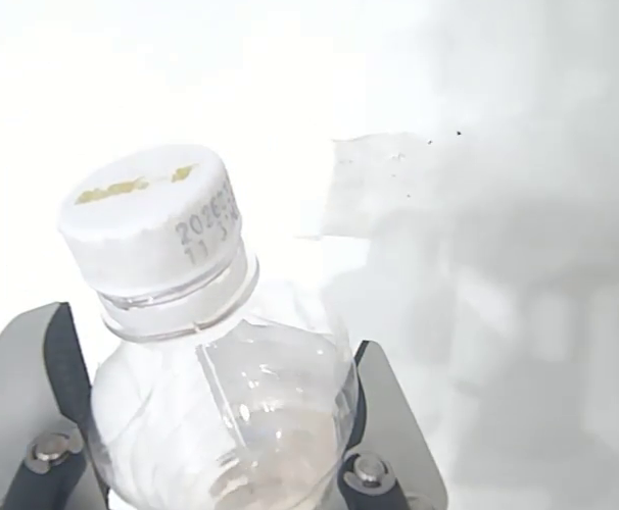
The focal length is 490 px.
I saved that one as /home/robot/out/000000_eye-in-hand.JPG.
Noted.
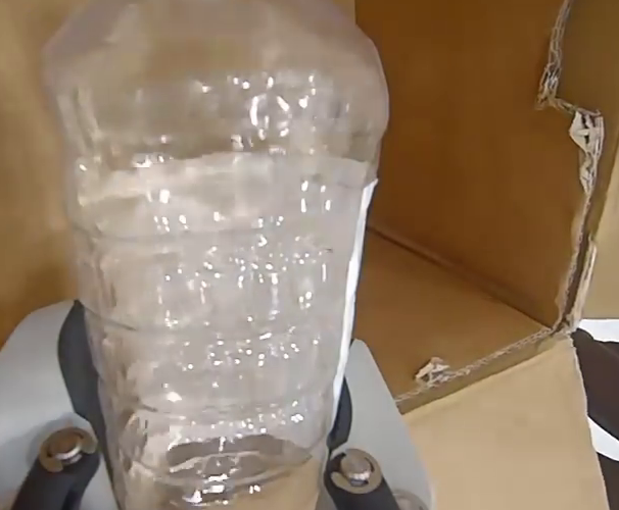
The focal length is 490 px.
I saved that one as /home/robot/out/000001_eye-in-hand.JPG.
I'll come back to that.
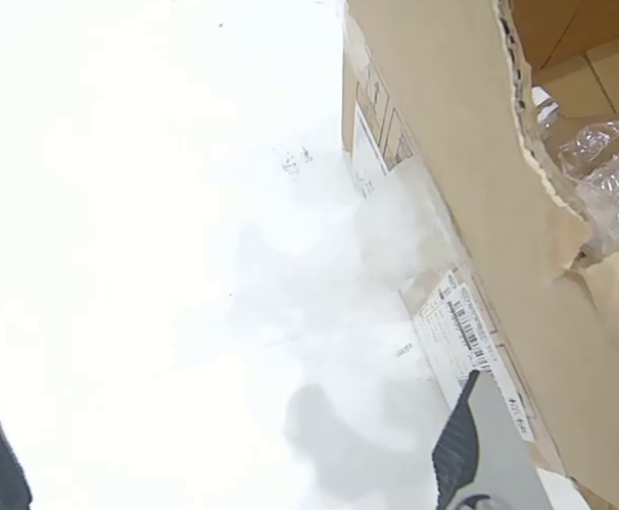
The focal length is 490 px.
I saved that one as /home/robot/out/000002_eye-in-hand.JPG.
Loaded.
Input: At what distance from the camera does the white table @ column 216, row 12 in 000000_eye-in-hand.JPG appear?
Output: 25.4 cm.
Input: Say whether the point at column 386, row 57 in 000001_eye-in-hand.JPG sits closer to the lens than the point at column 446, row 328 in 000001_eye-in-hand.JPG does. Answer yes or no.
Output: No.
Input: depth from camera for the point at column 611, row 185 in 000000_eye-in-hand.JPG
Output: 22.6 cm.
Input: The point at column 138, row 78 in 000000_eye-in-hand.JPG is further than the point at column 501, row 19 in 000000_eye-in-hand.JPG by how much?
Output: 3.6 cm.
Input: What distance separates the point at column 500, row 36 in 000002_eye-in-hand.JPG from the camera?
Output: 10.7 cm.
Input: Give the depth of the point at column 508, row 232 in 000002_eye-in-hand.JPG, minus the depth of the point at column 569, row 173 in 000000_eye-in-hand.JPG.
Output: -8.7 cm.
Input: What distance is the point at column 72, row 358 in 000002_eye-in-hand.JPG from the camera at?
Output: 36.7 cm.
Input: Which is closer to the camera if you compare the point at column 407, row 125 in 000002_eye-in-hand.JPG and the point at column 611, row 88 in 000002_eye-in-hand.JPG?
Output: The point at column 407, row 125 in 000002_eye-in-hand.JPG.
